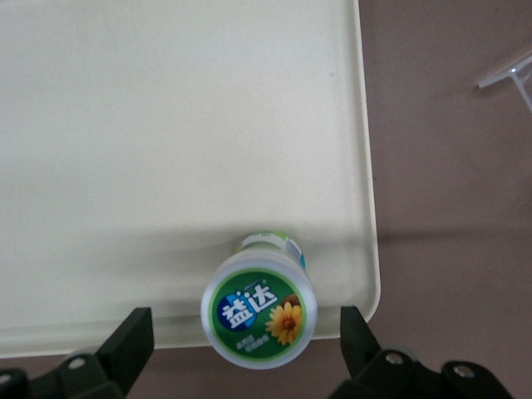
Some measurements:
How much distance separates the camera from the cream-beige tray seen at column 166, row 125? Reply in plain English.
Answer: 22.6 cm.
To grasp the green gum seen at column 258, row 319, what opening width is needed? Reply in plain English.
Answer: roughly 5.4 cm
